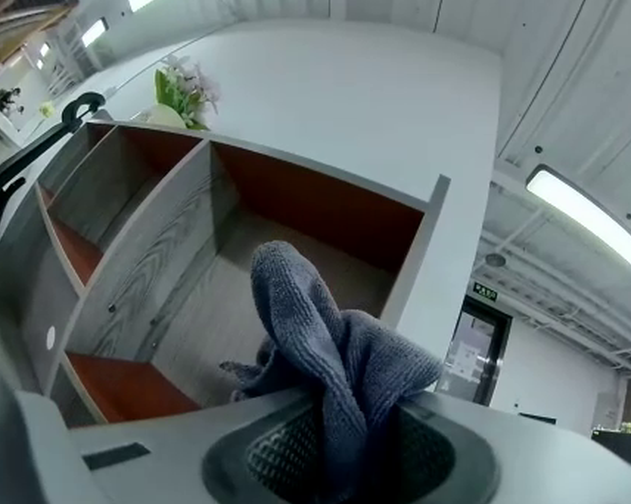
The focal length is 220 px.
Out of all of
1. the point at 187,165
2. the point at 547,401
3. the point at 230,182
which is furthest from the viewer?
the point at 547,401

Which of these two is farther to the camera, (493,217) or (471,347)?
(471,347)

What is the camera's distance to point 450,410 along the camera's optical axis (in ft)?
0.183

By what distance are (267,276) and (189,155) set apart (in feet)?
0.699

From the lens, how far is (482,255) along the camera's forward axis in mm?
1891

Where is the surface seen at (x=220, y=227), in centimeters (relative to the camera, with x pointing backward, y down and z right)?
(-31.6, -3.6, -13.5)

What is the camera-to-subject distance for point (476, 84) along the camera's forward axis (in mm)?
528

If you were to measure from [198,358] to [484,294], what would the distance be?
2787mm

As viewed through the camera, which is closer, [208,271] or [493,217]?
[208,271]

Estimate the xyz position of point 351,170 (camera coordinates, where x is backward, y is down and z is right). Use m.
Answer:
(-0.358, -0.136, 0.057)

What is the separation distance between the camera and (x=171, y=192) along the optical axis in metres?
0.227

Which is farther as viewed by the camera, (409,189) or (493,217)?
(493,217)

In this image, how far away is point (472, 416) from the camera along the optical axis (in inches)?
1.94

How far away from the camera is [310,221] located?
10.88 inches

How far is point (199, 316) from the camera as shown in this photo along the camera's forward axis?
0.286 metres

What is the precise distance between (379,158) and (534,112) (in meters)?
1.549

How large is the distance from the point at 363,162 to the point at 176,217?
28.9cm

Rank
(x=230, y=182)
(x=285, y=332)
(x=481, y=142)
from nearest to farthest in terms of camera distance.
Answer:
(x=285, y=332) < (x=230, y=182) < (x=481, y=142)

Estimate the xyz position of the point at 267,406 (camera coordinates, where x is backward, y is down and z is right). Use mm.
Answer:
(-71, 55, -20)

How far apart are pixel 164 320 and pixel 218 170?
207 millimetres

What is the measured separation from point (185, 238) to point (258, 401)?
0.248 meters

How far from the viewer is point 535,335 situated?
6.574 ft

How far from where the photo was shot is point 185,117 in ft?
1.314
